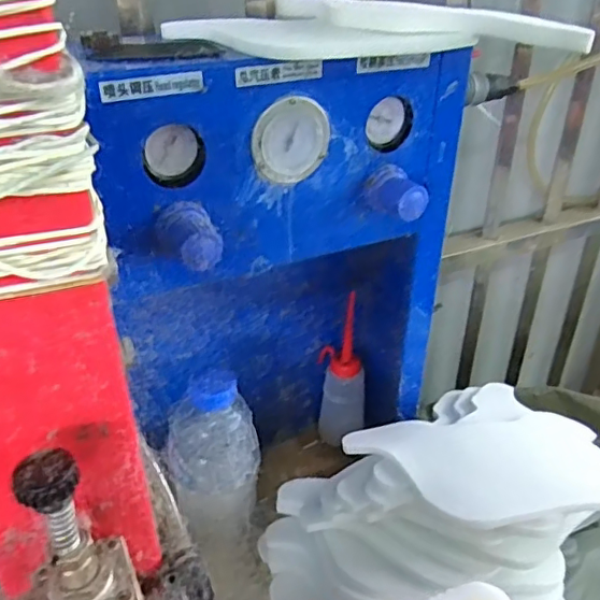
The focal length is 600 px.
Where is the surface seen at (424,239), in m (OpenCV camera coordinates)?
(0.106, -0.052, 0.518)

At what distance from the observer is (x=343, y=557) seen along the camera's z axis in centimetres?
48.8

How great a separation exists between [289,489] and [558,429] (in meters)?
0.259

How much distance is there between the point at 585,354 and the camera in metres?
1.021

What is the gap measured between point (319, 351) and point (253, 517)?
0.185 metres

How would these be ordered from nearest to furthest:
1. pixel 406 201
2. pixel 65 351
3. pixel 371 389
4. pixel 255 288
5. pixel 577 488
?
pixel 65 351
pixel 406 201
pixel 577 488
pixel 255 288
pixel 371 389

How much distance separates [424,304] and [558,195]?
329 mm

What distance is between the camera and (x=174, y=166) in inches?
15.31

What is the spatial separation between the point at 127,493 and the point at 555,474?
0.403 m

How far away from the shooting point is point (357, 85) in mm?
412

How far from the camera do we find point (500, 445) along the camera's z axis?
0.523 m

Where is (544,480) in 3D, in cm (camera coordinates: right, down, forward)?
(20.1, 14.8, 50.1)

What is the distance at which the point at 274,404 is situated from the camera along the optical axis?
665 mm

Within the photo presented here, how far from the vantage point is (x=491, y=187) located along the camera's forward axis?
0.716m

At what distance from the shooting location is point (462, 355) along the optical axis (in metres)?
0.834

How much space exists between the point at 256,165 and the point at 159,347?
9.40 inches

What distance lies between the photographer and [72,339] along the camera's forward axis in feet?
0.614

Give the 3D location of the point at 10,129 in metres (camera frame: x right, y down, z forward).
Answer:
(-0.073, -0.043, 0.149)

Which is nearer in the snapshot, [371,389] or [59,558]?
[59,558]

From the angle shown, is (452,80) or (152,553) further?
(452,80)

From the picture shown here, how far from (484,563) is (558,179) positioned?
1.623ft

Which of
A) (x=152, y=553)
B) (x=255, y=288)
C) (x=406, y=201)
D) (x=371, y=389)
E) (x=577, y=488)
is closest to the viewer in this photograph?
(x=152, y=553)

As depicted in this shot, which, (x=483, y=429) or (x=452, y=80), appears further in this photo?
(x=483, y=429)
